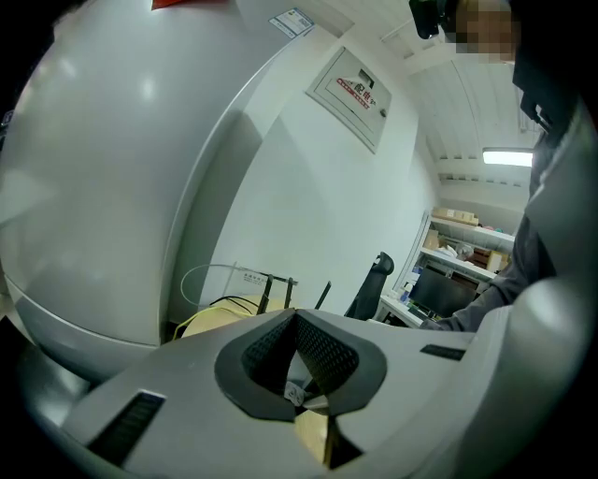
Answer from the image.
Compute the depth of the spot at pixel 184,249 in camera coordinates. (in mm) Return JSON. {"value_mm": 591}
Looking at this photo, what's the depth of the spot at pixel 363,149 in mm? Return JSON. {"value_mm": 636}
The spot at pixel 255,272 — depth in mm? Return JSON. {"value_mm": 570}
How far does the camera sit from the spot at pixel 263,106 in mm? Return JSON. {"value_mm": 575}
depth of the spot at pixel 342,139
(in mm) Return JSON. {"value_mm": 581}
